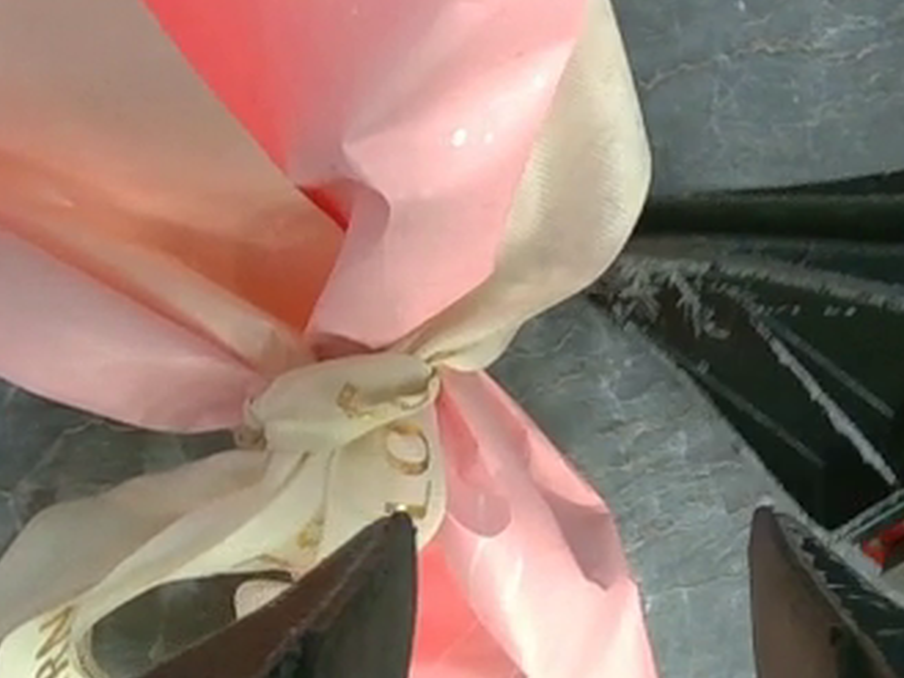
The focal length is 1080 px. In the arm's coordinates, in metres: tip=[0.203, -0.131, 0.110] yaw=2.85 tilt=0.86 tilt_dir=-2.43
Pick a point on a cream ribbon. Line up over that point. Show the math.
Cream ribbon: at (347, 457)
Spot straight below the gripper: (458, 482)
Gap right in the picture ≈ -0.021 m
Gap up in the picture ≈ 0.007 m
Picture right, in the arm's axes = (cos(yaw), sin(yaw)) = (cos(2.85), sin(2.85)) = (-0.958, 0.287)
Picture up, in the arm's axes = (-sin(yaw), cos(yaw)) = (-0.287, -0.958)
Move = gap right · picture right + gap up · picture up = -0.021 · (-0.958, 0.287) + 0.007 · (-0.287, -0.958) = (0.018, -0.013) m
Target = tip + move = (0.203, -0.131) + (0.018, -0.013) = (0.221, -0.144) m
Distance to move = √(0.018² + (-0.013)²) = 0.022 m
Lined up before moving (within 0.02 m)? 0.022 ≥ 0.02, so no
